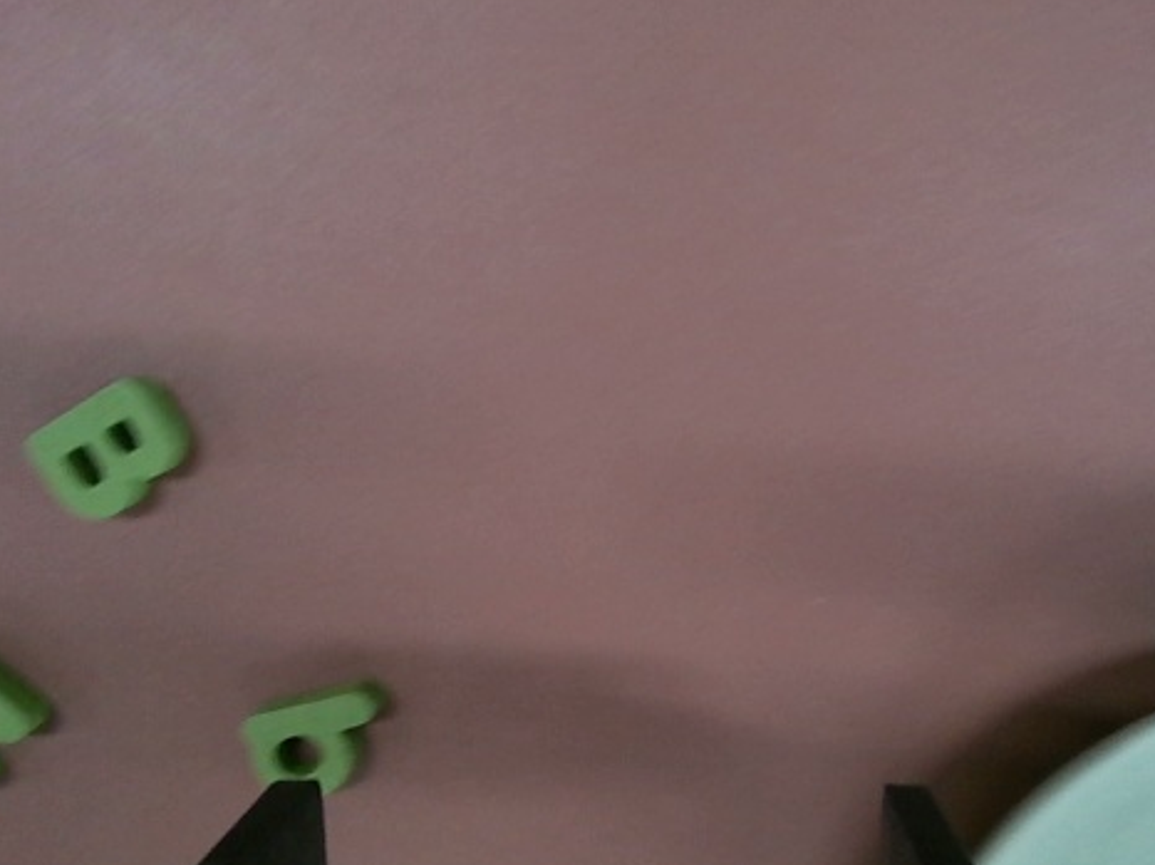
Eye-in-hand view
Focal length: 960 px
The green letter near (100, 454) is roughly 2.4 cm across.
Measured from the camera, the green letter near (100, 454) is 21.7 cm away.
